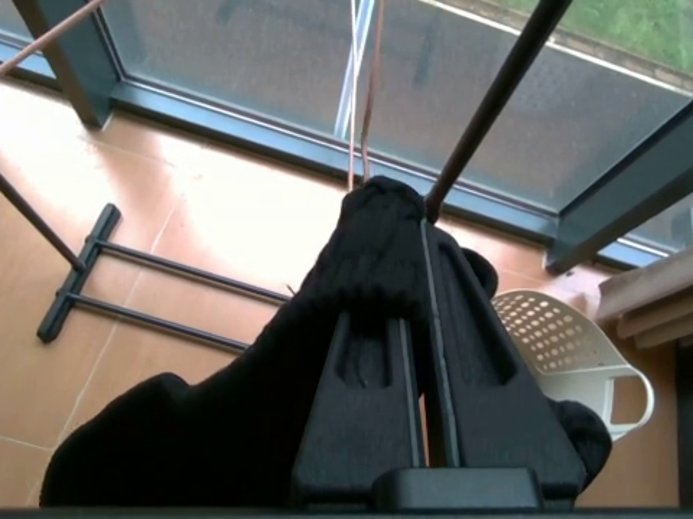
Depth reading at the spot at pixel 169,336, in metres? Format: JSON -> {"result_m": 1.26}
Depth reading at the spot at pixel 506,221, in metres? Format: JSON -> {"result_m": 1.45}
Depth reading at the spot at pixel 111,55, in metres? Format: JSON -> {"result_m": 1.36}
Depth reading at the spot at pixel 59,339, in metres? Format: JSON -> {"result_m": 1.22}
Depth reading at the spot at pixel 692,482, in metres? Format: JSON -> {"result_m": 1.24}
